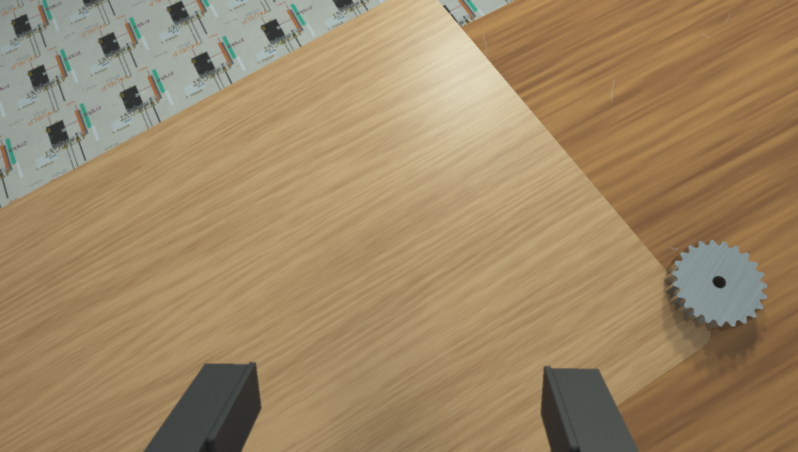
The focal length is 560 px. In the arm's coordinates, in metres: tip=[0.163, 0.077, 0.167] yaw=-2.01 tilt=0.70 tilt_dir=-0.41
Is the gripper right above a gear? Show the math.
Gear: at (715, 285)
Going straight down, the gripper lands at: (420, 411)
Gap right in the image ≈ 0.141 m
Gap up in the image ≈ 0.059 m
Image right, in the arm's axes = (cos(yaw), sin(yaw)) = (cos(-2.01), sin(-2.01)) = (-0.425, -0.905)
Image up, in the arm's axes = (-sin(yaw), cos(yaw)) = (0.905, -0.425)
Move = gap right × image right + gap up × image up = 0.141 × (-0.425, -0.905) + 0.059 × (0.905, -0.425) = (-0.007, -0.153) m
Goal = tip + move = (0.163, 0.077) + (-0.007, -0.153) = (0.156, -0.076) m
Length of the move = √((-0.007)² + (-0.153)²) = 0.153 m
Lined up (within 0.02 m)? 0.153 ≥ 0.02, so no
